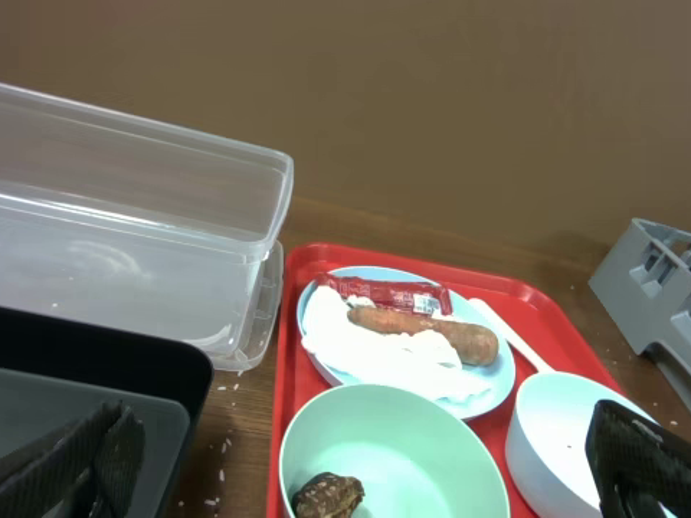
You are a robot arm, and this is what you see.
TCP to the brown food scrap located at (330, 495) along tool axis: 9 cm.
the brown food scrap located at (330, 495) lateral side vs the fingertips: Left.
Own-frame vertical fingertip shift toward the brown food scrap located at (330, 495): Down.
